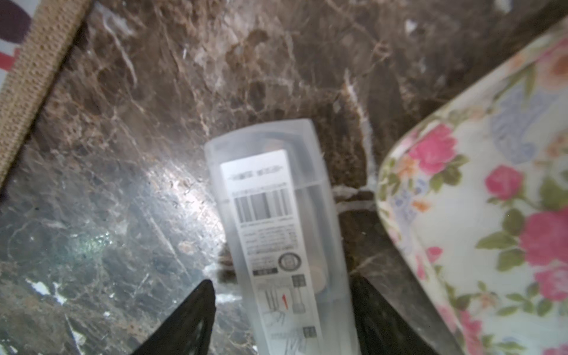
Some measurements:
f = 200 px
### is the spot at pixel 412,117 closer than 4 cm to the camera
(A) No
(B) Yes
(A) No

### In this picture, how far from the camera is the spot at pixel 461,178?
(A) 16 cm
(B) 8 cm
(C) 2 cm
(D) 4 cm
(B) 8 cm

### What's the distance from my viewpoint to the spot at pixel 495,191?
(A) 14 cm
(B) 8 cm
(B) 8 cm

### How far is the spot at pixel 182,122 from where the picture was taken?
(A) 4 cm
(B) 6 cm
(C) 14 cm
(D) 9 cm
(D) 9 cm

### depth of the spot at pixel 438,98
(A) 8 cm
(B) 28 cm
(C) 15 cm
(A) 8 cm

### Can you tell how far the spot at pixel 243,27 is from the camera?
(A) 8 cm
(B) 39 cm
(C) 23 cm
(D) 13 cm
(A) 8 cm

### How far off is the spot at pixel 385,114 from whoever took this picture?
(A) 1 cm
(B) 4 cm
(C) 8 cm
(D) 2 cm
(C) 8 cm

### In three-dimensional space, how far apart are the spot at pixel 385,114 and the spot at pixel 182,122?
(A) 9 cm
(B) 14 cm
(A) 9 cm

